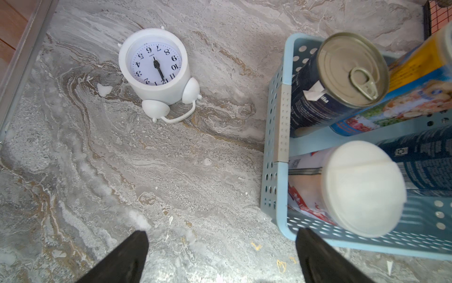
Input: Teleop here, how wide is the white alarm clock so I can set the jaws, in centimeters?
Output: 7.7 centimetres wide.
Input: Can you estimate how far the white-lidded can at pixel 347,190 is from the white alarm clock at pixel 153,52, in centimeters?
Output: Estimated: 26.0 centimetres.
Input: What's the z-distance of the white alarm clock from the camera, in centimeters?
Output: I'd estimate 21.8 centimetres.
